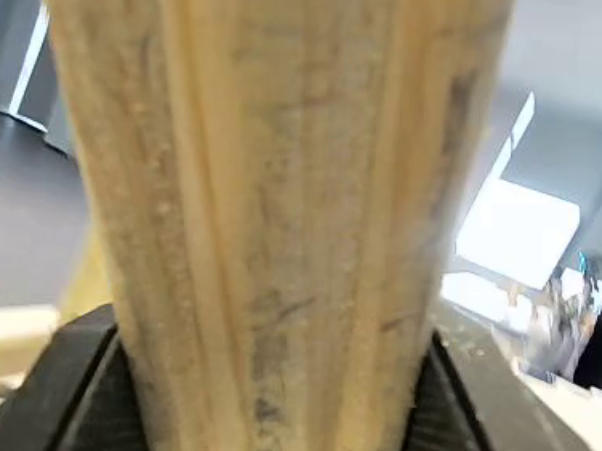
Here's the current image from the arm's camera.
(1) Distance of the spot at (394,418) from the lens?
[A] 4.5 cm
[B] 9.9 cm
[C] 14.8 cm
[D] 6.7 cm
Solution: [D] 6.7 cm
(2) Tell me whether the spot at (237,56) is closer to the camera than the spot at (143,447).
[A] No
[B] Yes
Solution: [B] Yes
(3) Depth reading at the spot at (305,383)?
[A] 22.1 cm
[B] 6.2 cm
[C] 11.7 cm
[D] 41.8 cm
Solution: [B] 6.2 cm
(4) Could you estimate how far the spot at (423,315) is from the camera?
[A] 6.1 cm
[B] 19.0 cm
[C] 33.5 cm
[D] 10.8 cm
Solution: [A] 6.1 cm
